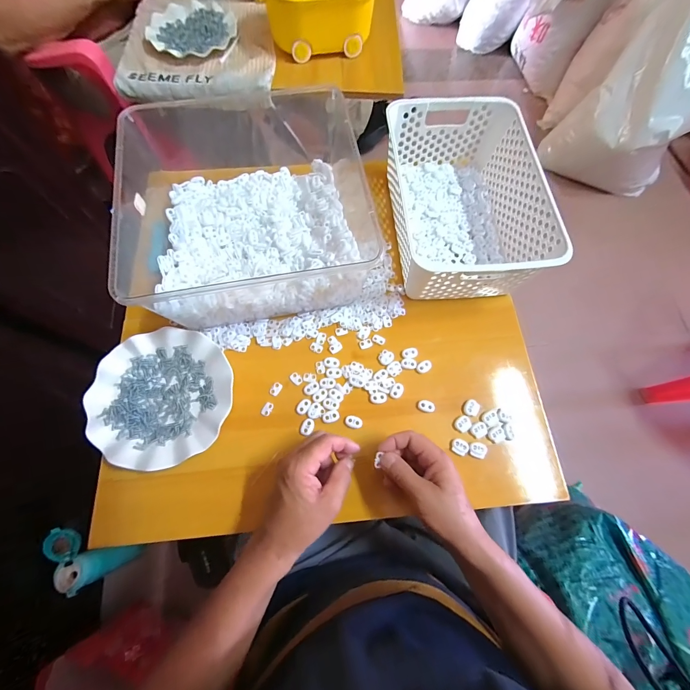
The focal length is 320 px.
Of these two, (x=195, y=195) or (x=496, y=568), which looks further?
(x=195, y=195)

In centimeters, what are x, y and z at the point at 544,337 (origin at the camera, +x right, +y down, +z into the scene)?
(83.7, -3.3, 133.8)

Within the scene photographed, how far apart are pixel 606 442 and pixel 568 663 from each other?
1161 millimetres

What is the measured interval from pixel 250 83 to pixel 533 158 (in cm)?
57.4

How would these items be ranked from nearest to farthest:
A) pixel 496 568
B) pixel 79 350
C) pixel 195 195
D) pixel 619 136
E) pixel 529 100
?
pixel 496 568, pixel 195 195, pixel 79 350, pixel 619 136, pixel 529 100

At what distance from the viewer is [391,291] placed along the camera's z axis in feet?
1.646

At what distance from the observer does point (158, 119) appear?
0.745 m

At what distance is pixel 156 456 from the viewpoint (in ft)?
1.314

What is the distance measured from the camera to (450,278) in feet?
1.404

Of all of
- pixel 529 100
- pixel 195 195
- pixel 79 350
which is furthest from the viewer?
pixel 529 100

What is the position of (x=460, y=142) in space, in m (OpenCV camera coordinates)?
(0.199, -0.349, 0.548)

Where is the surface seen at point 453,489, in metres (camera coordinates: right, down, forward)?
(0.115, 0.154, 0.339)

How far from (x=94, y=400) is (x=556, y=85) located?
1.924 meters

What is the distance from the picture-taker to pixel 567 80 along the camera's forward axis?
1.299 metres

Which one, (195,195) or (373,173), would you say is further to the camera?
(373,173)

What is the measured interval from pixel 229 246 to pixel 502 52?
1885 mm

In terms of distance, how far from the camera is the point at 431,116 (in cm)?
51.0

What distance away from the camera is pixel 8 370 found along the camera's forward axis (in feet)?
2.006

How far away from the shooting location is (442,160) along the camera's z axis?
575 millimetres

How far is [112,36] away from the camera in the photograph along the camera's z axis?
2.518 ft

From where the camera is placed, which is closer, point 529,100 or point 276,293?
point 276,293

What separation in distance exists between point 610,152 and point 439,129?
0.953 m

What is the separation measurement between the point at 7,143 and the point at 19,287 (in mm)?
259
